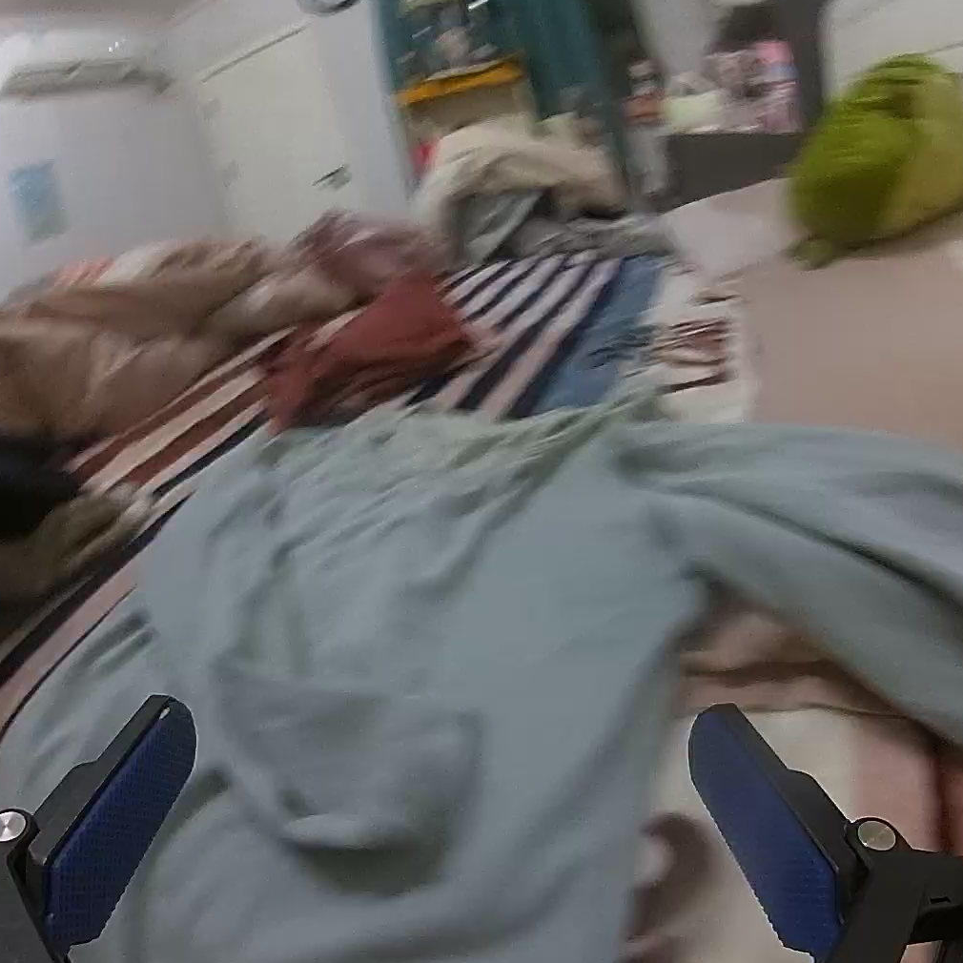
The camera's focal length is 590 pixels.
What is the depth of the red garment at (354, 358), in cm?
68.2
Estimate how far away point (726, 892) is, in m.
0.14
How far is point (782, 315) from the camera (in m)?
0.42
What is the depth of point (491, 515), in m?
0.36
